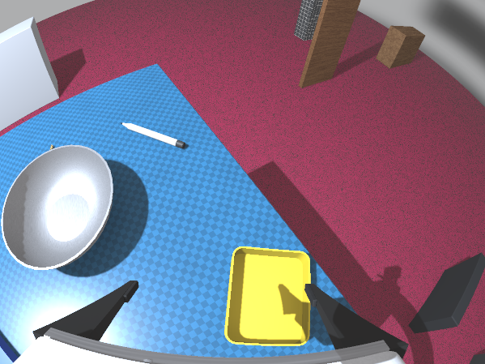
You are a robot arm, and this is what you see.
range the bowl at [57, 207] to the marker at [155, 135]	20.1cm
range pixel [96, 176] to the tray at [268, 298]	29.7cm
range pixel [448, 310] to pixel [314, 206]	86.0cm
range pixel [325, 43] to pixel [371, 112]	65.0cm
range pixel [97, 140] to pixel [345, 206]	122.6cm
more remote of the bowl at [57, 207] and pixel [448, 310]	Pixel [448, 310]
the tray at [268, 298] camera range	29.3cm
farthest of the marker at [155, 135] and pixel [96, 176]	The marker at [155, 135]
